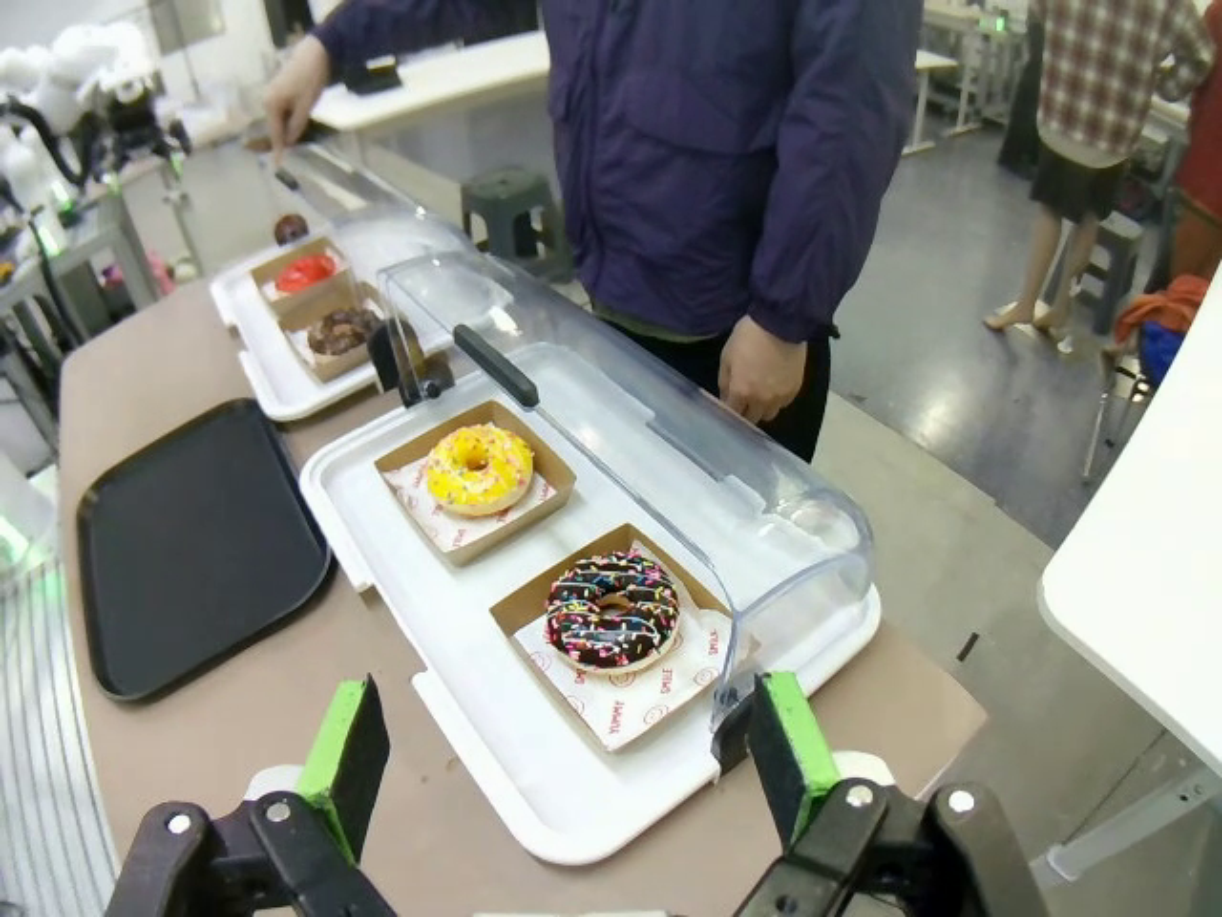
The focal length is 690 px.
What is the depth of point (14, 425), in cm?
178.1
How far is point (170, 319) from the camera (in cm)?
92.0
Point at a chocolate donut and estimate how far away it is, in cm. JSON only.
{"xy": [346, 329], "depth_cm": 77.2}
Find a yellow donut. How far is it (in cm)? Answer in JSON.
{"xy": [482, 469], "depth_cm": 60.4}
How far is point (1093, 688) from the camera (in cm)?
117.5
